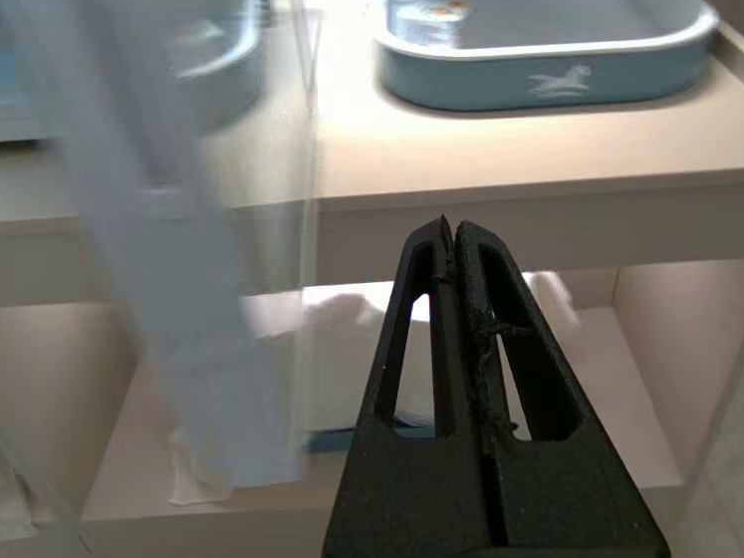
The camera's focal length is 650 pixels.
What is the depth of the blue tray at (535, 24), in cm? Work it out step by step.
True span ≈ 34.2 cm
Edges: (373, 38), (713, 10)
Apparent span = sqrt((713 - 373)^2 + (38 - 10)^2) = 341 px
Depth = focal length * true span / apparent span = 650 * 34.2 / 341 = 65.2 cm
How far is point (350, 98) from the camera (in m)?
0.66
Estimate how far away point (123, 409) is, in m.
1.00
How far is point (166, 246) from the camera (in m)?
0.21
